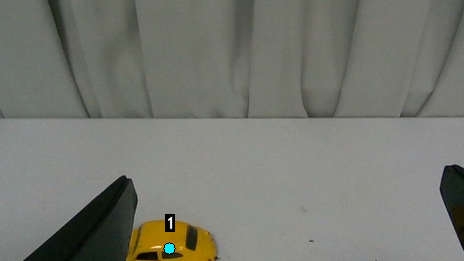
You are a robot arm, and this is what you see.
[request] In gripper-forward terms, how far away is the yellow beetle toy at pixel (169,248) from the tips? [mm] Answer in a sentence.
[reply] Ignoring sideways offset, the yellow beetle toy at pixel (169,248) is ahead of the fingertips along the tool axis by 147 mm.
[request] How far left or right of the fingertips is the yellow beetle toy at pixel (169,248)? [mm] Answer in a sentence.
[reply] Centering the tool tip on the yellow beetle toy at pixel (169,248) calls for a sideways translation of 72 mm to the left.
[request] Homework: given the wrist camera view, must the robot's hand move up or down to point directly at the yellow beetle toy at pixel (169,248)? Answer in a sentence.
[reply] To face the yellow beetle toy at pixel (169,248) head-on, the arm should shift in its camera frame down.
